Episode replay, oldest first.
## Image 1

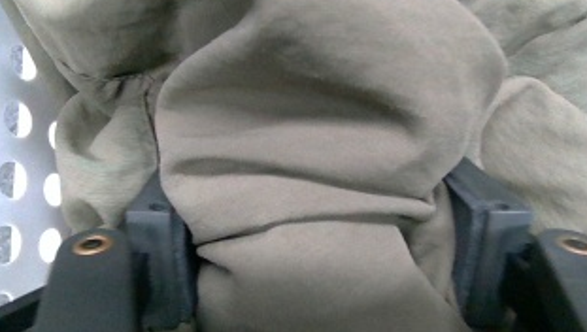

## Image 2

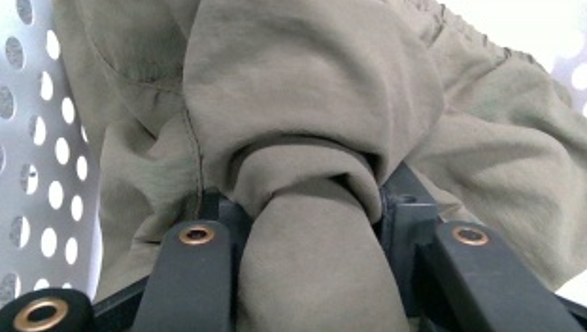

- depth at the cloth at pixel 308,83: 0.084 m
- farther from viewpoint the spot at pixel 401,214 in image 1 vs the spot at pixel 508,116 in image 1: the spot at pixel 508,116 in image 1
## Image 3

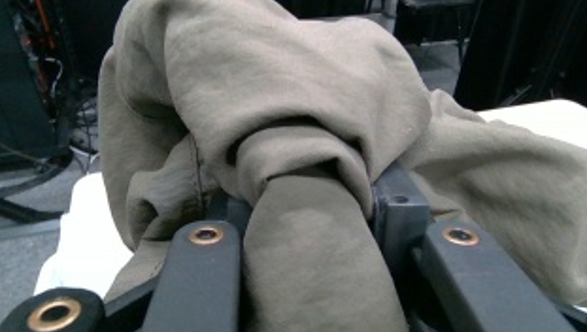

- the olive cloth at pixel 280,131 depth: 0.082 m
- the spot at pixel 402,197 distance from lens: 0.082 m
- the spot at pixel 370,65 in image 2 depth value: 0.086 m
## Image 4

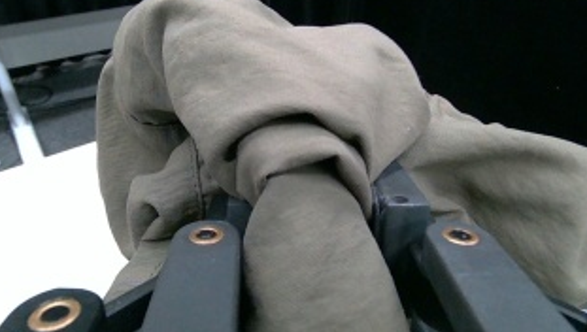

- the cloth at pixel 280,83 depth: 0.082 m
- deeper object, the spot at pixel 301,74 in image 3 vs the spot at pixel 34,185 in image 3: the spot at pixel 34,185 in image 3
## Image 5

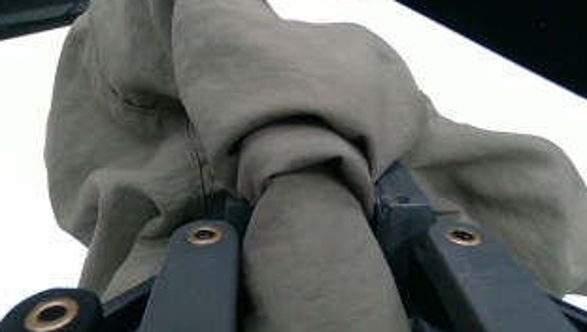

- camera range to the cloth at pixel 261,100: 0.082 m
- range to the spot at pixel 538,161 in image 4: 0.104 m
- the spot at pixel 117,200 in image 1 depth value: 0.088 m
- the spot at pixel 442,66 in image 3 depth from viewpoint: 2.384 m
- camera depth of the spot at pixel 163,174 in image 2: 0.098 m
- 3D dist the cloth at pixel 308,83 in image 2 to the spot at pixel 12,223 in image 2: 0.082 m
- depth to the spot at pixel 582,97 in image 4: 0.959 m
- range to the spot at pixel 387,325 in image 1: 0.069 m
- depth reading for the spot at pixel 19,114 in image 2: 0.107 m
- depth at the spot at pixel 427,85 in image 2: 0.099 m
